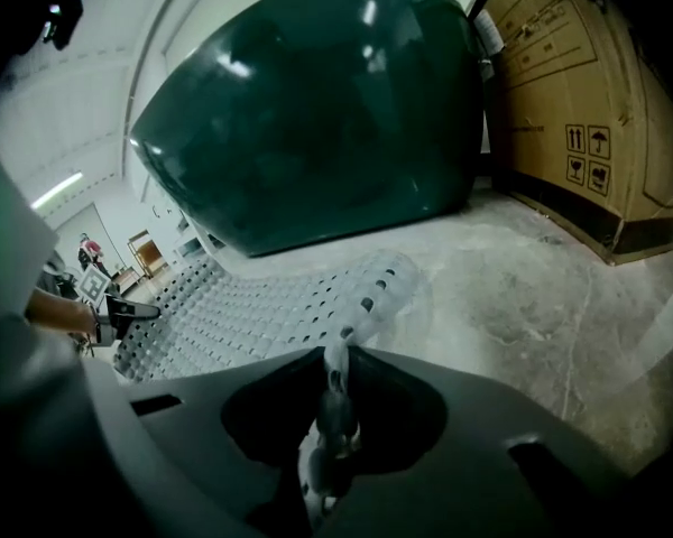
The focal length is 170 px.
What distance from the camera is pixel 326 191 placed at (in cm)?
32.0

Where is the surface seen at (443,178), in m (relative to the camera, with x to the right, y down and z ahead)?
(0.216, -0.181, 0.283)

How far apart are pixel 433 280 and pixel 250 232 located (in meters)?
0.443

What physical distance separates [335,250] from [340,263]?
57mm

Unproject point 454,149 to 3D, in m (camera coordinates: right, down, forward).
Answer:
(0.222, -0.222, 0.237)

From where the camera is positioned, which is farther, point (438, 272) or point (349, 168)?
point (349, 168)

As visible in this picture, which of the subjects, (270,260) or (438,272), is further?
(270,260)

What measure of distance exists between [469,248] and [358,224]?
230 millimetres

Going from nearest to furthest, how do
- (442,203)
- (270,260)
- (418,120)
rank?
(418,120) < (442,203) < (270,260)

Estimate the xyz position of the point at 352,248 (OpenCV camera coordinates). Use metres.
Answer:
(0.035, -0.044, 0.358)

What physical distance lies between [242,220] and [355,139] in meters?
0.332

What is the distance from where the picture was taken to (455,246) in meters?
0.252

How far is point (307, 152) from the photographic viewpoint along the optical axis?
266 millimetres

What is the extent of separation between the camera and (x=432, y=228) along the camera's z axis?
321 mm

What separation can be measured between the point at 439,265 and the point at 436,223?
145 millimetres

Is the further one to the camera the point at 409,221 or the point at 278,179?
the point at 409,221

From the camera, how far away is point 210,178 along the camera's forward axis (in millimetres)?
310

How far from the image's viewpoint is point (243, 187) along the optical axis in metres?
0.327

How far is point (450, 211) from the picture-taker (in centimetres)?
34.4

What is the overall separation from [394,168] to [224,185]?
368 millimetres

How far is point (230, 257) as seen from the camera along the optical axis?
66.0 centimetres

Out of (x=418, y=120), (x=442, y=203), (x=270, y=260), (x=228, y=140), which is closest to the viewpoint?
(x=418, y=120)

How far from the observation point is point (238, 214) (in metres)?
0.389
